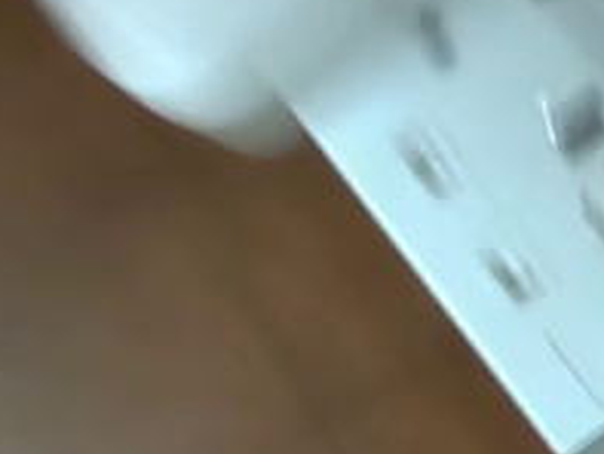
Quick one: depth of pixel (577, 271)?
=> 149 millimeters.
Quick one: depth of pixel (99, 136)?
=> 200 millimeters.
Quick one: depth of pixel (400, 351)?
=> 181 millimeters.
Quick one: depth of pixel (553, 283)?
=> 150 millimeters.
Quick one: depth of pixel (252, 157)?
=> 191 millimeters.
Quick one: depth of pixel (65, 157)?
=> 201 millimeters.
